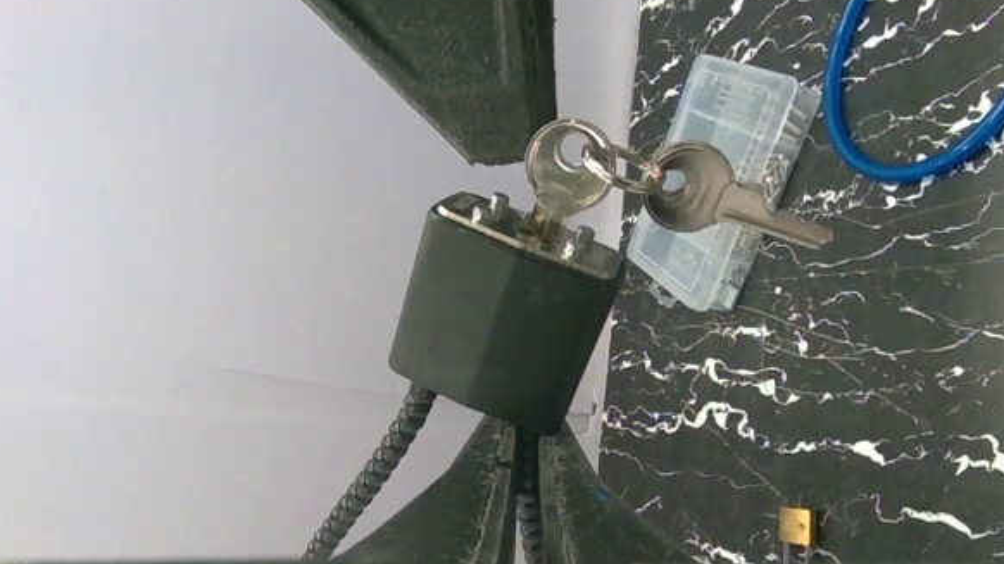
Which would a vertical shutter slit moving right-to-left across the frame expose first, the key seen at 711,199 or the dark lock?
the key
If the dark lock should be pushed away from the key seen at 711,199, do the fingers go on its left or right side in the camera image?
right
